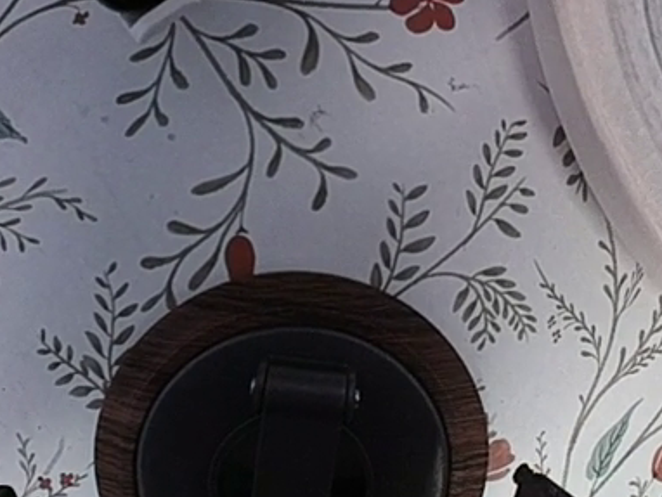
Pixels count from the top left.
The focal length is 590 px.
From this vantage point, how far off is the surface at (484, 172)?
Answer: 0.141 m
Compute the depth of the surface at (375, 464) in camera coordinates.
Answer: 0.125 m
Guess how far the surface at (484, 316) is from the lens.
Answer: 0.140 m
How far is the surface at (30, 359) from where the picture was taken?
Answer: 0.130 m
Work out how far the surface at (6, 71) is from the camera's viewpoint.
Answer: 0.132 m
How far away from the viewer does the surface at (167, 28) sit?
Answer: 0.135 m
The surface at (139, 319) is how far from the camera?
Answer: 0.133 m
